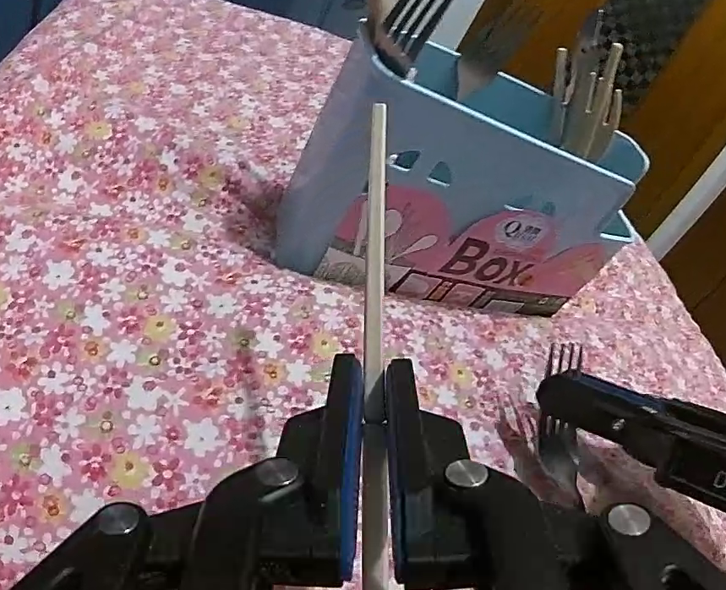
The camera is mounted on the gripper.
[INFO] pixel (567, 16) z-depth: 1233 mm.
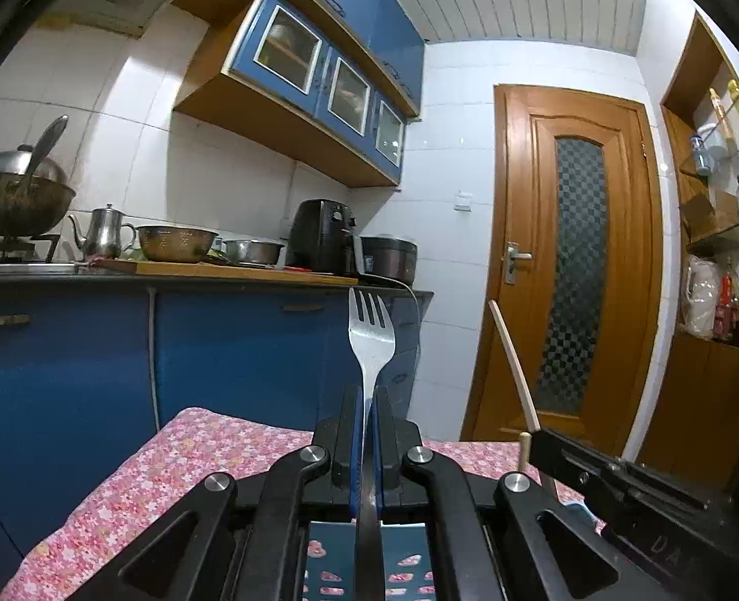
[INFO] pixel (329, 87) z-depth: 930 mm.
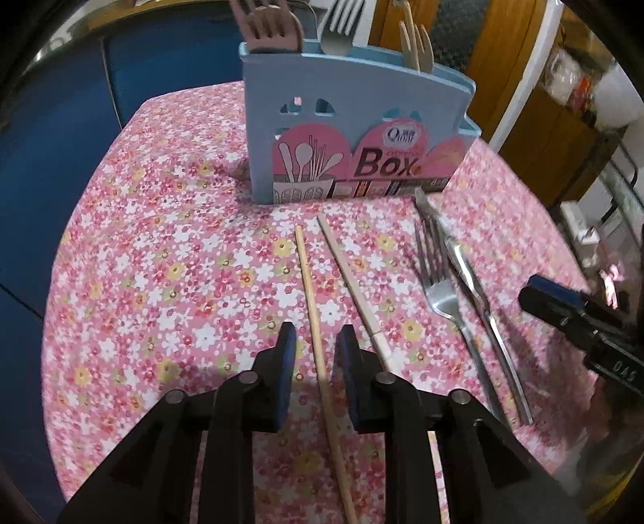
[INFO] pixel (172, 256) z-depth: 139 mm.
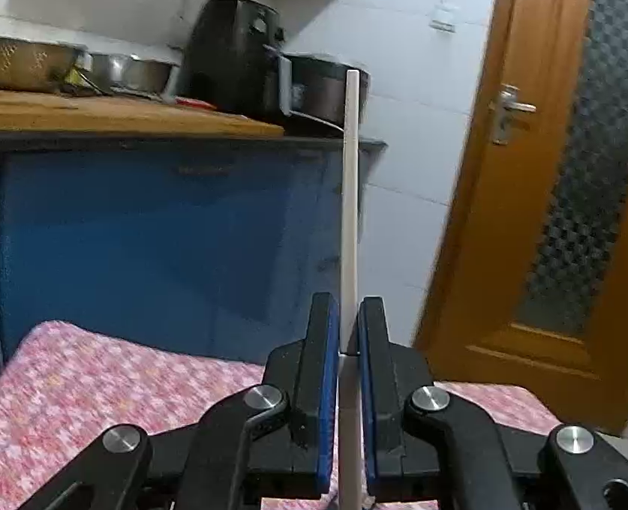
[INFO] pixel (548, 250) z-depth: 1308 mm.
